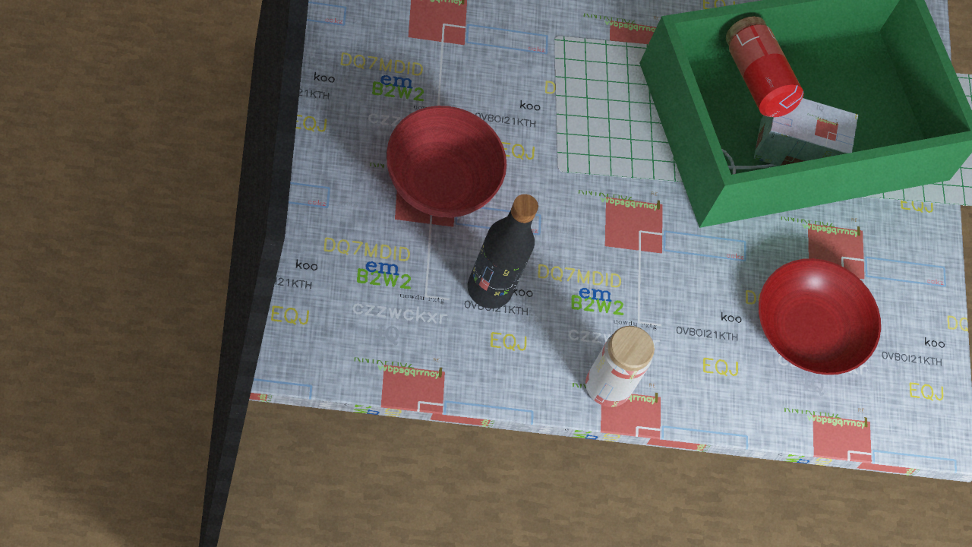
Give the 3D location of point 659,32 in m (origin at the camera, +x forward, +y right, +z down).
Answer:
(2.810, 0.232, -0.323)

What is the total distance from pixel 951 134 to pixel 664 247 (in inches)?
17.01

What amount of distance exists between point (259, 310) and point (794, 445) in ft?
2.477

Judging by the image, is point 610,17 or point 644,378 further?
point 610,17

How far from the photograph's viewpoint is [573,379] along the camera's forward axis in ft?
8.763

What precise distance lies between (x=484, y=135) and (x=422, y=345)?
299 millimetres

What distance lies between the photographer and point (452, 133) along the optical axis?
2767 millimetres

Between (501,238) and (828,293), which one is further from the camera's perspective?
(828,293)

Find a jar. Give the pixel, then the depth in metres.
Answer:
(764, 67), 2.766 metres

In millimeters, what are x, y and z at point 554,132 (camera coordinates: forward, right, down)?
(2825, 93, -190)

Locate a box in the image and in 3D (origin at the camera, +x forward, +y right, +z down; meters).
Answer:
(806, 134), at (2.794, 0.426, -0.185)

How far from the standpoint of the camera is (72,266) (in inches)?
137.78

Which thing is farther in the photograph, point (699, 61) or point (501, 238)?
point (699, 61)

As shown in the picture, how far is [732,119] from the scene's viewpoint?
9.457 ft

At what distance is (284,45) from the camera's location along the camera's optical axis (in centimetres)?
232.2

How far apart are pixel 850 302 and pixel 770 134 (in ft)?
0.812

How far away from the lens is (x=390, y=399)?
2612 millimetres

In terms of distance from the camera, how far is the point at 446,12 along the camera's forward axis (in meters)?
2.877

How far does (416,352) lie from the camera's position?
264.7cm
